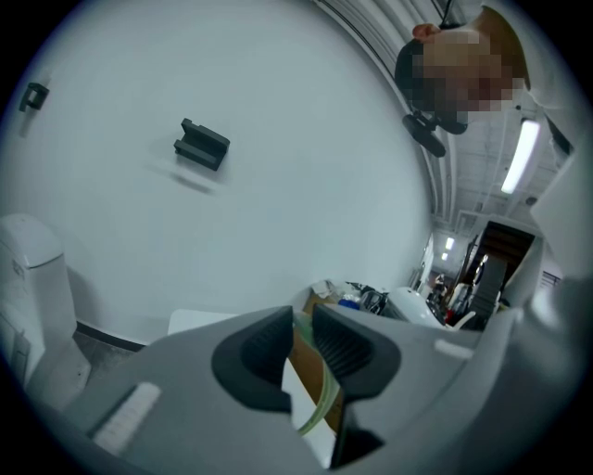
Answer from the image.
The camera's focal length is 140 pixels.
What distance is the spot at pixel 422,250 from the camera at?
The depth is 104.1 inches.
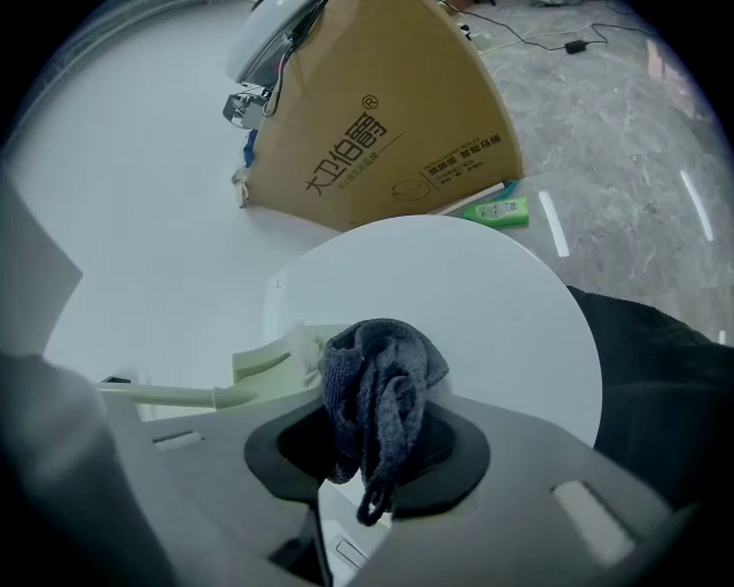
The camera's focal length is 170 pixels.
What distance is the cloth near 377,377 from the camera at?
The depth is 3.2 inches.
